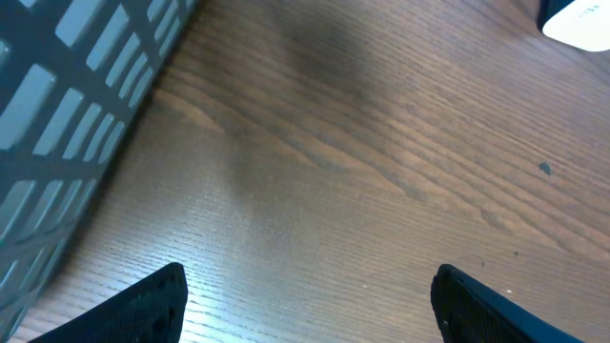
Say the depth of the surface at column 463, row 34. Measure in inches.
Approx. 11.7 in

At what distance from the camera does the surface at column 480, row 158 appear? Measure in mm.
Approx. 291 mm

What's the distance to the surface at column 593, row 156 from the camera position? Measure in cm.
Approx. 32.2 cm

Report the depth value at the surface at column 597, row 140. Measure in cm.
Approx. 32.5 cm

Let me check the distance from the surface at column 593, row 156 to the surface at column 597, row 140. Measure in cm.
Approx. 1.9 cm

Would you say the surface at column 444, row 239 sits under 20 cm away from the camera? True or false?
False

